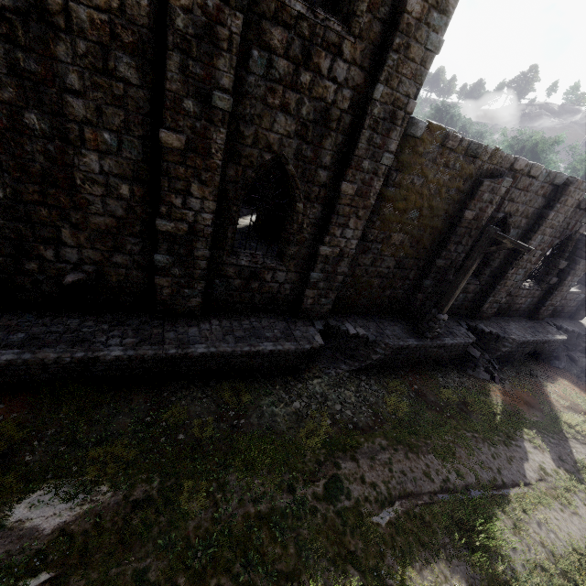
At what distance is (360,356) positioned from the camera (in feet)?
36.3

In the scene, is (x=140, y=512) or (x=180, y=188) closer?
(x=140, y=512)

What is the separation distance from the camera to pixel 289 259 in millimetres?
9453

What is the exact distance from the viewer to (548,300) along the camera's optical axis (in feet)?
54.2

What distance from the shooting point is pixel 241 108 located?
6.68 metres

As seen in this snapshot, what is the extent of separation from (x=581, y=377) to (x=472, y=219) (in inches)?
517

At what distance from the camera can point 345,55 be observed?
6820 millimetres

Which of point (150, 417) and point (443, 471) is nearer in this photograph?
point (150, 417)

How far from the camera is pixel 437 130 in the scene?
8.68 m

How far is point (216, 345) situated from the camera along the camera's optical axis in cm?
830

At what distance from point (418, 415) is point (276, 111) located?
33.4ft

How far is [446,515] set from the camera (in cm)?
695

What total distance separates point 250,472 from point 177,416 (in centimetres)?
226

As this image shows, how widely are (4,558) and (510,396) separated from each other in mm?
16013

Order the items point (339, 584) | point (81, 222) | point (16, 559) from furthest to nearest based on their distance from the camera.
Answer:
point (81, 222), point (339, 584), point (16, 559)

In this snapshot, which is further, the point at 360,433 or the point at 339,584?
the point at 360,433

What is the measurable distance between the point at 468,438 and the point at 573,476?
146 inches

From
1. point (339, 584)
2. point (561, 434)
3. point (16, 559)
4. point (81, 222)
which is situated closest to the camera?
point (16, 559)

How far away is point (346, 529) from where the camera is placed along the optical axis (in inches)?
250

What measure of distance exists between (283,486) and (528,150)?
137 ft

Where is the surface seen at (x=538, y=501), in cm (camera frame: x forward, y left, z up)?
(840, -705, -597)

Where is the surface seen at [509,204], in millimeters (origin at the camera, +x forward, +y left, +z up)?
(11508, -8505, 3470)

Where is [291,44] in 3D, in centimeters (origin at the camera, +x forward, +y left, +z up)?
(635, 3, 539)
